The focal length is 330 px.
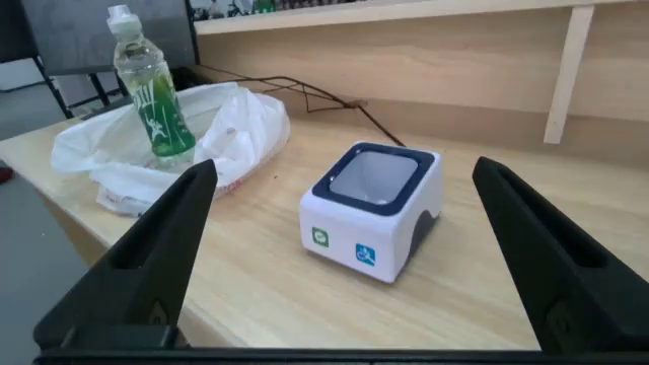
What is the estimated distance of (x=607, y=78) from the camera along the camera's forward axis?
0.422 meters

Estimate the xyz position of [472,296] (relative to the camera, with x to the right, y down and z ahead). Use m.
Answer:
(0.115, 0.088, 0.256)

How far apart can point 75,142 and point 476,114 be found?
63.4 cm

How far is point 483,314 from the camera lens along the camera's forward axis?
9.51 inches

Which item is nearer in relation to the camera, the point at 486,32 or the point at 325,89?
the point at 486,32

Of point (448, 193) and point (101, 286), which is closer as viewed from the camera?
point (101, 286)

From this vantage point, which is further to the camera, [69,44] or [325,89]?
[69,44]

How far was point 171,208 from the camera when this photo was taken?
99 millimetres

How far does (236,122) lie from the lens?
0.500m

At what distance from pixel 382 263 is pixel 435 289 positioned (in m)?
0.048

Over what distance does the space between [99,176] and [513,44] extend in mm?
614

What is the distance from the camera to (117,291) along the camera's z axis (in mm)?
70

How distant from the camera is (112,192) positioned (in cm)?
45.7

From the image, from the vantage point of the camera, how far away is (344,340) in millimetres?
245

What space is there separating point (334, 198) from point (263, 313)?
11.4 centimetres

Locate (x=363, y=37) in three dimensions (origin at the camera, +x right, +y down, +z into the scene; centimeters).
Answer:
(7.6, -27.3, 61.9)

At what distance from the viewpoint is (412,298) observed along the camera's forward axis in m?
0.263

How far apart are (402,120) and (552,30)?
0.230 meters

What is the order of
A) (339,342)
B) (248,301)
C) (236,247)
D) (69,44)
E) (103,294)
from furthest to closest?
(69,44) → (236,247) → (248,301) → (339,342) → (103,294)

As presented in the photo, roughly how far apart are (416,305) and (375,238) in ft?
0.199

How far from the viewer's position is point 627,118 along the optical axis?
428 mm

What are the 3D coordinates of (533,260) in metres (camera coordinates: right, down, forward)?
(0.056, 0.021, 0.088)

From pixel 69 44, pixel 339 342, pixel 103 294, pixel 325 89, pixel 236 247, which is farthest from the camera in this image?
pixel 69 44
